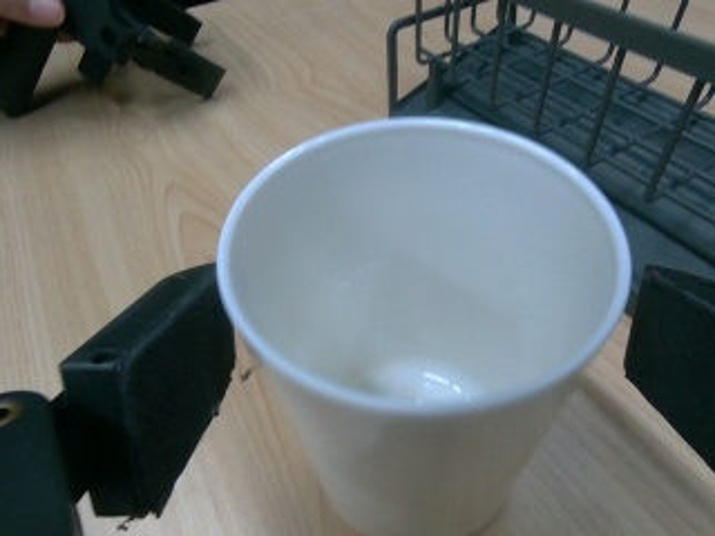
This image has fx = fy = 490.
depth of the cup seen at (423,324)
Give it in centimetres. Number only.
15.6

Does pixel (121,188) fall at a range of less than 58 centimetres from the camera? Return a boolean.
True

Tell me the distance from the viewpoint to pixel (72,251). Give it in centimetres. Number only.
24.2

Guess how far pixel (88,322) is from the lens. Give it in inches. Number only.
8.3

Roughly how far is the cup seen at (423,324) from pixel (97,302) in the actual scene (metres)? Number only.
0.150

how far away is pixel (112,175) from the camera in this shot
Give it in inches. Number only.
11.1

